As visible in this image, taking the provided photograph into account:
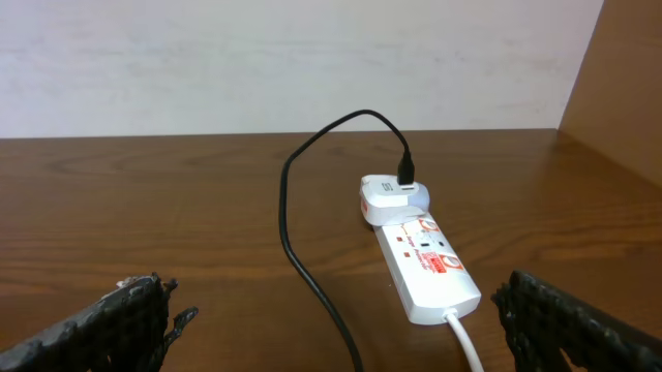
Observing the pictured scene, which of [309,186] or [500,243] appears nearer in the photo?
[500,243]

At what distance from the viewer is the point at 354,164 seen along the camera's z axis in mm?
506

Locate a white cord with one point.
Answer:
(467, 341)

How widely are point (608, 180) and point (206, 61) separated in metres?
0.638

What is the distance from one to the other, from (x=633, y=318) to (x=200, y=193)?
0.461 metres

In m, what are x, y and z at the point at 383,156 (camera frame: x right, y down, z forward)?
(0.087, -0.044, 0.531)

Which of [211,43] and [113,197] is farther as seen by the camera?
[211,43]

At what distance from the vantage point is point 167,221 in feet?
1.247

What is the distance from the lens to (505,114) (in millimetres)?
645

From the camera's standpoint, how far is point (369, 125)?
62.4 cm

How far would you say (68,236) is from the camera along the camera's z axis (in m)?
0.357

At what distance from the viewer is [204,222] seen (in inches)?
15.01

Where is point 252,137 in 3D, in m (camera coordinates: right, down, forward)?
(-0.131, -0.081, 0.585)

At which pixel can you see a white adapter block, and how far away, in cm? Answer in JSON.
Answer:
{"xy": [388, 196], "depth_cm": 34.5}

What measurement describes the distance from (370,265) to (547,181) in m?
0.327

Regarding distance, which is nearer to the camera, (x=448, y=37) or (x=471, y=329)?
(x=471, y=329)

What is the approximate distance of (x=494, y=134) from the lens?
628mm

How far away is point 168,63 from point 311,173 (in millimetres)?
294

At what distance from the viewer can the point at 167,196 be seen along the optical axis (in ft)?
1.391
